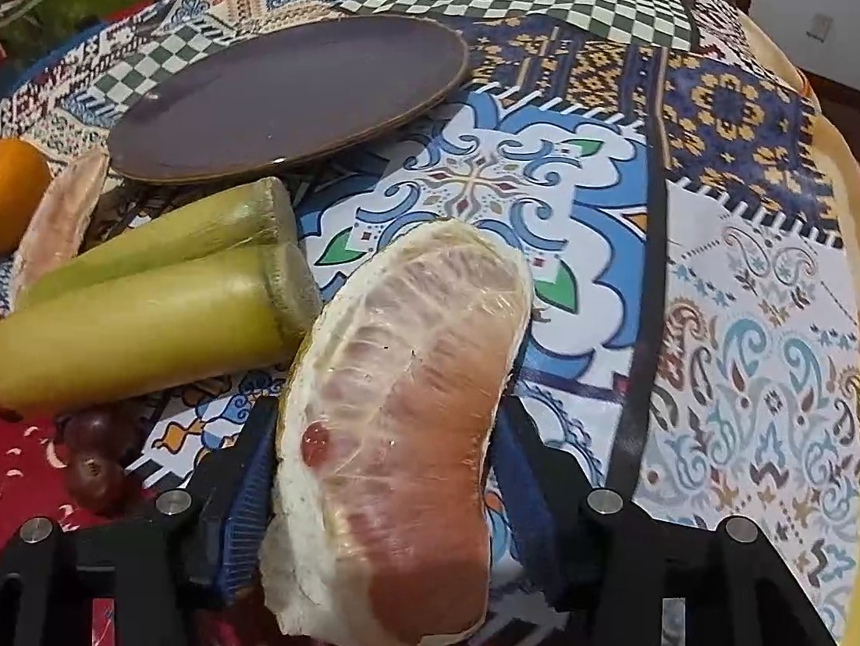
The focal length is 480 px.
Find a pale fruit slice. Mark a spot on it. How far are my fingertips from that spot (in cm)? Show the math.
Where the fingertips would meet: at (387, 426), depth ≈ 12.9 cm
Pale fruit slice: at (374, 555), depth ≈ 8.5 cm
Ahead = object depth - fingertip depth = 8.5 - 12.9 = -4.4 cm
Right of the fingertips ≈ -0.3 cm
Down from the fingertips ≈ 1.5 cm
Straight-line distance = sqrt(ahead^2 + right^2 + down^2) = sqrt((-4.4)^2 + (-0.3)^2 + 1.5^2) = 4.7 cm
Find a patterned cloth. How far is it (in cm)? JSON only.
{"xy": [720, 287], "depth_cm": 14.1}
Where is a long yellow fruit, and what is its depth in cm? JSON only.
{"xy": [239, 308], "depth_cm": 12.4}
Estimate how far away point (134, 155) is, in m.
0.209
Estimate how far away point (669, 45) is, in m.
0.254
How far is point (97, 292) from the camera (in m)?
0.126
